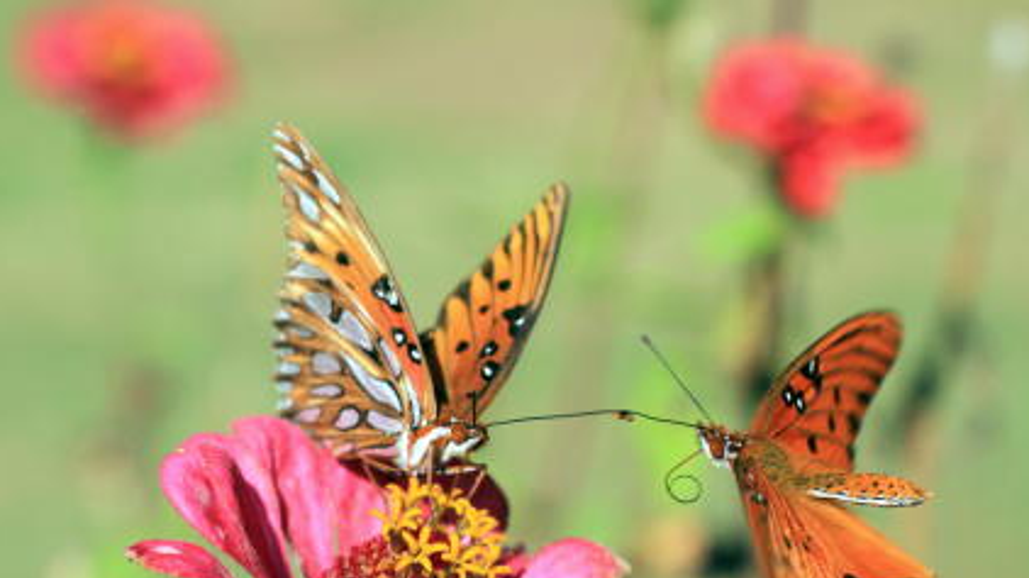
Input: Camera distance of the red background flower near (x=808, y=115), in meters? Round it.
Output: ~0.47 meters
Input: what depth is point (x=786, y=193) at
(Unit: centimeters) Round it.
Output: ~47 centimeters
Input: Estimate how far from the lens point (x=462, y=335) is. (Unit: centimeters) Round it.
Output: ~31 centimeters
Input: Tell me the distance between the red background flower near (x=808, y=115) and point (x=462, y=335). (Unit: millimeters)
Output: ~187 millimeters
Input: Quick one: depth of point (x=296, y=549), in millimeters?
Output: ~287 millimeters
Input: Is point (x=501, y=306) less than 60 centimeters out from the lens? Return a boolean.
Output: true
